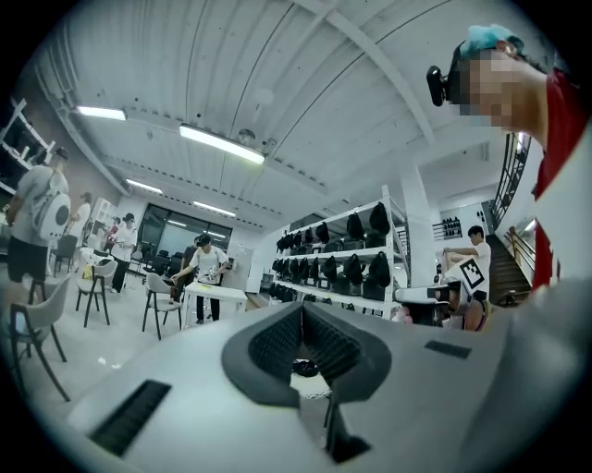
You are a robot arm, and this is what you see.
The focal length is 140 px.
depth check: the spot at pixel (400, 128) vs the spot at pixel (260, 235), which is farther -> the spot at pixel (260, 235)
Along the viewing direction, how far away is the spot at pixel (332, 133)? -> 157 centimetres
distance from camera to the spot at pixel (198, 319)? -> 189 centimetres
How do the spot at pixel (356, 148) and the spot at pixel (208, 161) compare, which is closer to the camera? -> the spot at pixel (356, 148)
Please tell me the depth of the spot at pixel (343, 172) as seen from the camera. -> 223 centimetres
